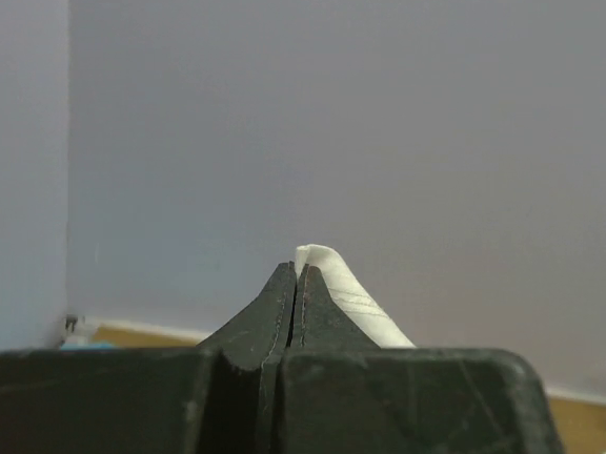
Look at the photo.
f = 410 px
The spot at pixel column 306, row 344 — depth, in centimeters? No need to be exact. 8 cm
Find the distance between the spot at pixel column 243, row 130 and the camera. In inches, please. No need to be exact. 22 in
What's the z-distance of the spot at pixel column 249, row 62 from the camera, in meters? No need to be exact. 0.53 m
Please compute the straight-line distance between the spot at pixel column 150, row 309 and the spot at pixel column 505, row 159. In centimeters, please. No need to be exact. 58 cm
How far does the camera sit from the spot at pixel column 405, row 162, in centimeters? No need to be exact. 58 cm
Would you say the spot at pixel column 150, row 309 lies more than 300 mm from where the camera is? yes
